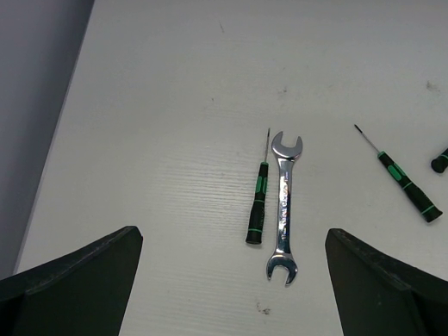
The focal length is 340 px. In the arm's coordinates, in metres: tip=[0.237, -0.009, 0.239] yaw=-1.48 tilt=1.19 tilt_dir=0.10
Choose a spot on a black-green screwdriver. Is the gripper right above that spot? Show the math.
Black-green screwdriver: pixel (257, 204)
Where the gripper would land: (241, 275)
Gap right in the image ≈ 0.017 m
Gap up in the image ≈ 0.077 m
Image right, in the arm's axes = (cos(yaw), sin(yaw)) = (cos(-1.48), sin(-1.48)) = (0.091, -0.996)
Image up, in the arm's axes = (-sin(yaw), cos(yaw)) = (0.996, 0.091)
Move = gap right × image right + gap up × image up = 0.017 × (0.091, -0.996) + 0.077 × (0.996, 0.091) = (0.078, -0.010) m
Goal = tip + move = (0.237, -0.009) + (0.078, -0.010) = (0.315, -0.019) m
Length of the move = √(0.078² + (-0.010)²) = 0.079 m
Lined up (within 0.02 m)? 0.079 ≥ 0.02, so no
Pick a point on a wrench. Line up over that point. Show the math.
Wrench: pixel (282, 207)
Where the gripper would land: (241, 275)
Gap right in the image ≈ 0.047 m
Gap up in the image ≈ 0.077 m
Image right, in the arm's axes = (cos(yaw), sin(yaw)) = (cos(-1.48), sin(-1.48)) = (0.091, -0.996)
Image up, in the arm's axes = (-sin(yaw), cos(yaw)) = (0.996, 0.091)
Move = gap right × image right + gap up × image up = 0.047 × (0.091, -0.996) + 0.077 × (0.996, 0.091) = (0.081, -0.040) m
Goal = tip + move = (0.237, -0.009) + (0.081, -0.040) = (0.318, -0.049) m
Length of the move = √(0.081² + (-0.040)²) = 0.090 m
Lined up before moving (within 0.02 m)? 0.090 ≥ 0.02, so no
